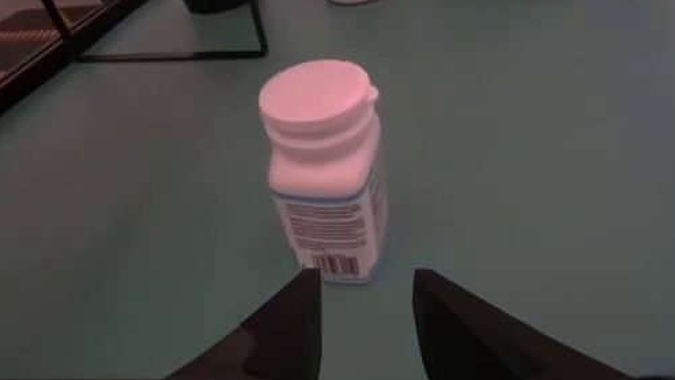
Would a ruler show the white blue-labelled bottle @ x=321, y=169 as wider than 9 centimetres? Nope.
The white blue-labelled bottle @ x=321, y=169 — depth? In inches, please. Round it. 6 inches.
